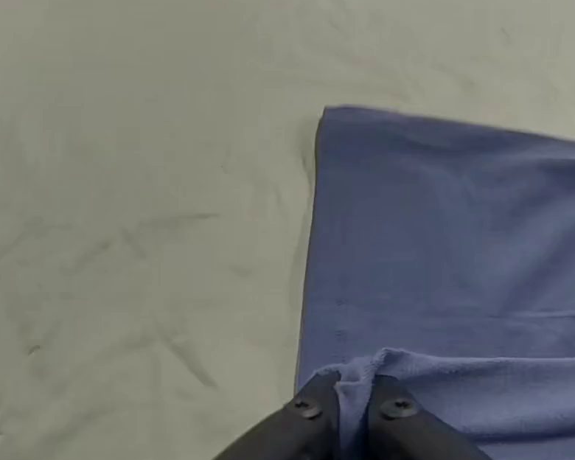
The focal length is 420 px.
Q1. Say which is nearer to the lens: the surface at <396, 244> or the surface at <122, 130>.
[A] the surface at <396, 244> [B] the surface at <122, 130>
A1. A

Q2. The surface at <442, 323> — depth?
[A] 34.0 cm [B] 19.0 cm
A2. B

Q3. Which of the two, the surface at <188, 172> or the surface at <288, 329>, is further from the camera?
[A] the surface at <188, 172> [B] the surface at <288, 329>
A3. A

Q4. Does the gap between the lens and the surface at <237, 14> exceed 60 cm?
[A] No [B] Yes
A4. A

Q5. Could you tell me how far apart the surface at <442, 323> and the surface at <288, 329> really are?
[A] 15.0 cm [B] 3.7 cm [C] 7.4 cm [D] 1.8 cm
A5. C

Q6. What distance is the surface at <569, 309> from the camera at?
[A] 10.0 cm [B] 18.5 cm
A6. B

